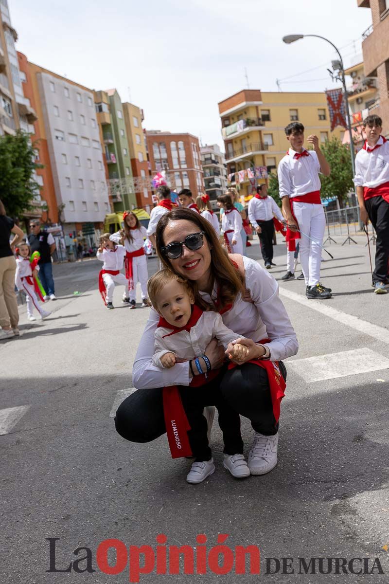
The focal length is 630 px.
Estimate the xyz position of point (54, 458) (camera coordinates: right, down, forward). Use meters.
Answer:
(-0.82, 0.97, 3.67)

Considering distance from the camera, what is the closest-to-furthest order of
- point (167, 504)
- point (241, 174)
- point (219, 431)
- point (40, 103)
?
point (167, 504) < point (219, 431) < point (40, 103) < point (241, 174)

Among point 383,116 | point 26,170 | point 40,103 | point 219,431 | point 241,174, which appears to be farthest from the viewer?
point 241,174

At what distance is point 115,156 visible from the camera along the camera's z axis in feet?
258

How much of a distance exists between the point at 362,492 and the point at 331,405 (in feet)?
3.94

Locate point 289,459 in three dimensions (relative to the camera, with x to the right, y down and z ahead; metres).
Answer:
(0.46, 0.81, 3.04)

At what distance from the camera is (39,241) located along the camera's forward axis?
15156 mm

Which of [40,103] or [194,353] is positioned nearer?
[194,353]

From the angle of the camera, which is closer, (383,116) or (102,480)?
(102,480)

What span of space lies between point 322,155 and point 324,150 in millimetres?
51291

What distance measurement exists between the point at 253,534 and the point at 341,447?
2.85 ft

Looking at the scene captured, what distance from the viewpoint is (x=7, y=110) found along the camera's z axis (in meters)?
49.9

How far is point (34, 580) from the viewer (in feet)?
7.55

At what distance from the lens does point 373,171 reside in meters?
7.64

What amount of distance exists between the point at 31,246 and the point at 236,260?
41.8 ft

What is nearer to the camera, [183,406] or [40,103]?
[183,406]

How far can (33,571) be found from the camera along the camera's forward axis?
2371mm

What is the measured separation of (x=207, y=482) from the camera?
9.72 ft

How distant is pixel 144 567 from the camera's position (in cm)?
227

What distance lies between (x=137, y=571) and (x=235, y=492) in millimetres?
659

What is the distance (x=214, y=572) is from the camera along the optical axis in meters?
2.17

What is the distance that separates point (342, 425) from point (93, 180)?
69535 millimetres

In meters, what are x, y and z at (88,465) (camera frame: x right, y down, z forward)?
(-0.58, 0.95, 3.43)
